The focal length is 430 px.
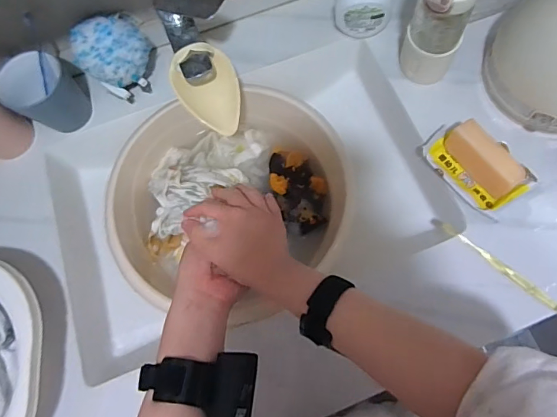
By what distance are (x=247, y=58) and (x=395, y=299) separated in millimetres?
431

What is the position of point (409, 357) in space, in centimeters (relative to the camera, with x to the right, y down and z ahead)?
(10.5, 11.6, 35.3)

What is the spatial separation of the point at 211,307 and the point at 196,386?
71 mm

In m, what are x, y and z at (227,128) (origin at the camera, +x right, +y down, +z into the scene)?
(-0.067, -0.111, 0.577)

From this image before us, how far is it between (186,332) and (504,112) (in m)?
0.526

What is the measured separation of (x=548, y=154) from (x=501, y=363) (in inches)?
16.43

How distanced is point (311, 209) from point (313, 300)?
28.0 centimetres

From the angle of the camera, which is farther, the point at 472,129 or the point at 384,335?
the point at 472,129

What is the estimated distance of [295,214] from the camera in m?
0.674

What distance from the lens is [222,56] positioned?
22.72 inches

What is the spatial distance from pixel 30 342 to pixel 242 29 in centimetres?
52.5

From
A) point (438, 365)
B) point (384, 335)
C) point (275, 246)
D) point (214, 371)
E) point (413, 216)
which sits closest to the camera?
point (438, 365)

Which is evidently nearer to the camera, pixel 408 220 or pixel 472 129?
pixel 472 129

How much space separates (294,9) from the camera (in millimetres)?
697

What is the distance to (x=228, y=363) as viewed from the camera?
40.5cm

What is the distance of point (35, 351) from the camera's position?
516 millimetres

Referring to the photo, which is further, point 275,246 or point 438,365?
point 275,246

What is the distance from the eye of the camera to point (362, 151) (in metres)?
0.702

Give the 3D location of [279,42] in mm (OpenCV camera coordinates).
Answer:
(3, -277, 688)

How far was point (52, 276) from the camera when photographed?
24.88 inches

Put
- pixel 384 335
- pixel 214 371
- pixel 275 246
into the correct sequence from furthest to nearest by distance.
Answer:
pixel 275 246, pixel 214 371, pixel 384 335

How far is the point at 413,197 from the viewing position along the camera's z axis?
68.2 centimetres

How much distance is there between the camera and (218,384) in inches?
15.98
